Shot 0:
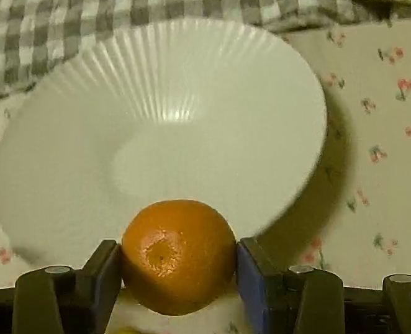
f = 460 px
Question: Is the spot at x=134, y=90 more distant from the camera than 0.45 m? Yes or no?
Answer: No

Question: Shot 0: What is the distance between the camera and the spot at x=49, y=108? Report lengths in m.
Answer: Approximately 0.323 m

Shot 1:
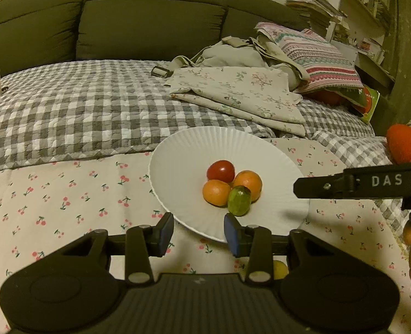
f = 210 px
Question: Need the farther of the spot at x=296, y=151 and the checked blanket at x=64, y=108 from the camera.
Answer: The spot at x=296, y=151

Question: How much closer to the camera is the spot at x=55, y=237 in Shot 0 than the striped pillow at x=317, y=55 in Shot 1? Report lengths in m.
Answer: 0.264 m

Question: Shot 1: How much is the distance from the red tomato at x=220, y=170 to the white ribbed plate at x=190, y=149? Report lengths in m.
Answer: Approximately 0.063 m

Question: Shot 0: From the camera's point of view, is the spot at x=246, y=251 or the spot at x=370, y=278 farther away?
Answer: The spot at x=370, y=278

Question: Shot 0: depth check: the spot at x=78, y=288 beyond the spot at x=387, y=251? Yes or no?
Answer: No

